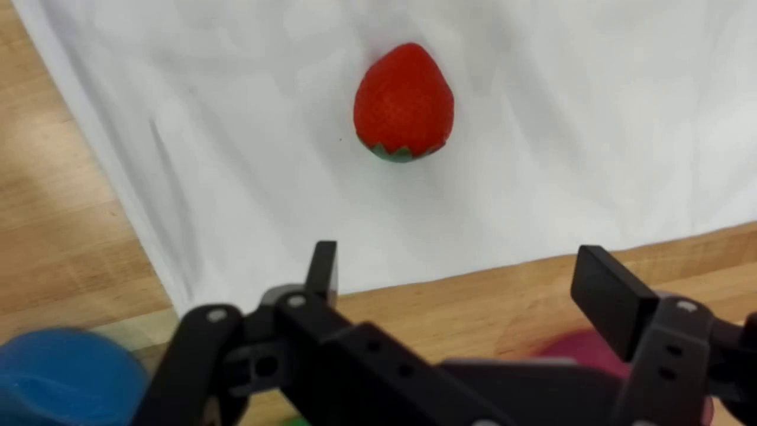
**For the blue bowl located at x=64, y=379 to come late in a sideways sweep across the picture, which side should the sweep start on, right or left?**
Right

**If the camera had to dodge the pink bowl located at x=582, y=349, which way should it dodge, right or left?**
Left

